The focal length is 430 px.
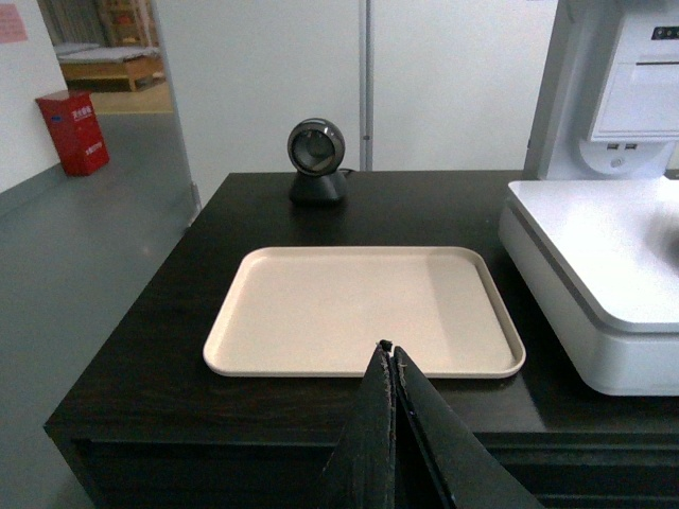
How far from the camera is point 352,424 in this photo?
7.3 cm

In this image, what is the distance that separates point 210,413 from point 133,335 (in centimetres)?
14.7

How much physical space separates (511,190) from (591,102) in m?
0.16

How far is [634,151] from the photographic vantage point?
1.924ft

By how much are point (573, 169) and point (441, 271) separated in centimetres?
26.8

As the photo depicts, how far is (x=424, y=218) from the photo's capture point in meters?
0.66

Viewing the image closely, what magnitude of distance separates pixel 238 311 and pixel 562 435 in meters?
0.34

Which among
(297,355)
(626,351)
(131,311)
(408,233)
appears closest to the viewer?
(626,351)

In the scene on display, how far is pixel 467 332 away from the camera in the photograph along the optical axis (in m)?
0.43

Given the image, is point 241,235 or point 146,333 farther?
point 241,235

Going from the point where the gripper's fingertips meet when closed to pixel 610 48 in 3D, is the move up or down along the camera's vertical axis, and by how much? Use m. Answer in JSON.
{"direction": "up", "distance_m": 0.280}

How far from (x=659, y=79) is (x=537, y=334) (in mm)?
362

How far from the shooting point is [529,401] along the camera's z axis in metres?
0.36

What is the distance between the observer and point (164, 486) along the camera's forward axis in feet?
1.27

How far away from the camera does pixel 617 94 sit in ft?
1.73

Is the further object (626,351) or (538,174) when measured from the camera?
(538,174)

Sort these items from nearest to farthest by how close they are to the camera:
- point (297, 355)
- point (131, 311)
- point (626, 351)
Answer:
point (626, 351) → point (297, 355) → point (131, 311)

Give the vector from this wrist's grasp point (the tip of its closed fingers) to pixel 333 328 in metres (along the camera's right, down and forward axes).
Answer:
(-0.026, 0.045, 0.349)

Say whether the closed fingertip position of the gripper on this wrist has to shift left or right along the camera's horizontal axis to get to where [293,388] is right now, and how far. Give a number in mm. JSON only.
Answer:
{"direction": "left", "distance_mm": 60}

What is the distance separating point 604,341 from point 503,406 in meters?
0.10

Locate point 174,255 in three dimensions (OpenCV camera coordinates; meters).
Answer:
(-0.242, -0.012, 0.587)

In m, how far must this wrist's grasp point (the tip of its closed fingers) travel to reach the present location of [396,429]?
0.02

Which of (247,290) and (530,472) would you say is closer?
(530,472)

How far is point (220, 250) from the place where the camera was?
593mm

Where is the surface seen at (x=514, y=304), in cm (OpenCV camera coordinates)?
(18.1, 4.5, 47.2)

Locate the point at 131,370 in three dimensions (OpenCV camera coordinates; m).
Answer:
(-0.208, 0.102, 0.404)

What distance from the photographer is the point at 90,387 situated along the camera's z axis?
0.39 metres
